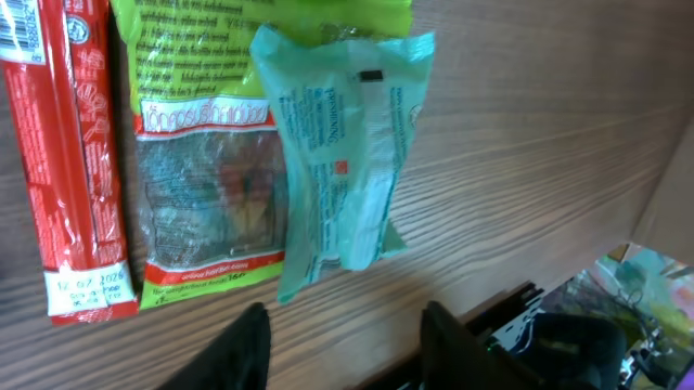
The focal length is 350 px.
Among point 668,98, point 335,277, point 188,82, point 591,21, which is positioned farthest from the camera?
point 668,98

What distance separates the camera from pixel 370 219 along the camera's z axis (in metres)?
0.15

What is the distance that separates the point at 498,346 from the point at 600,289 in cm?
200.6

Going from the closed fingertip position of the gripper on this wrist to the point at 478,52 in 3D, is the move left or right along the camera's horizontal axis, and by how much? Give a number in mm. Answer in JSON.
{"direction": "right", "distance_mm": 92}

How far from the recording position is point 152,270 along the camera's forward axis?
163mm

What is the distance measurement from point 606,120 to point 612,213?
237 millimetres

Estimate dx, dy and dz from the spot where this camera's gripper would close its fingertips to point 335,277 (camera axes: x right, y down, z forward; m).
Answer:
(-0.008, 0.026, 0.162)

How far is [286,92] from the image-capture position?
0.13m

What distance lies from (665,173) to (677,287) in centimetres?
165.5

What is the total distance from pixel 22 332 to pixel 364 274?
198 millimetres

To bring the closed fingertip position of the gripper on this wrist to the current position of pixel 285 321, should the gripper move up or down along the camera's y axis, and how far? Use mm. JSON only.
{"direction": "down", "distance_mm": 54}

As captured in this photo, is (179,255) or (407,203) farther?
(407,203)

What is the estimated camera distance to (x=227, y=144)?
0.15 m

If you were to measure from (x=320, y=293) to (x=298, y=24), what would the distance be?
181 millimetres

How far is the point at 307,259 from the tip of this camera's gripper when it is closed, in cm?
6.9

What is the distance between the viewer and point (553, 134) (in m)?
0.35

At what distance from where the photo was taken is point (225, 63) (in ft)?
0.43

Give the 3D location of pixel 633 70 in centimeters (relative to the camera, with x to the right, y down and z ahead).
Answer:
(32.7, -14.3, 39.7)

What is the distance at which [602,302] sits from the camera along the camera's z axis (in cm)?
194.0

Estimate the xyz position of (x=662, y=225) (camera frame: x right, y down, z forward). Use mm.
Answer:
(597, 56, 661)

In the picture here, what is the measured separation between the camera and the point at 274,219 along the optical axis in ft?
0.59

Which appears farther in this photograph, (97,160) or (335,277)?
(335,277)

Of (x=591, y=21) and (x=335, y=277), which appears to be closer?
(x=335, y=277)

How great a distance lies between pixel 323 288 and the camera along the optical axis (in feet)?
0.83

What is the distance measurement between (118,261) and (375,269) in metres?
0.18

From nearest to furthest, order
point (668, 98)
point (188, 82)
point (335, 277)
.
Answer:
point (188, 82)
point (335, 277)
point (668, 98)

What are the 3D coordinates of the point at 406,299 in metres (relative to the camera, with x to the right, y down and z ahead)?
(0.054, 0.095, 0.324)
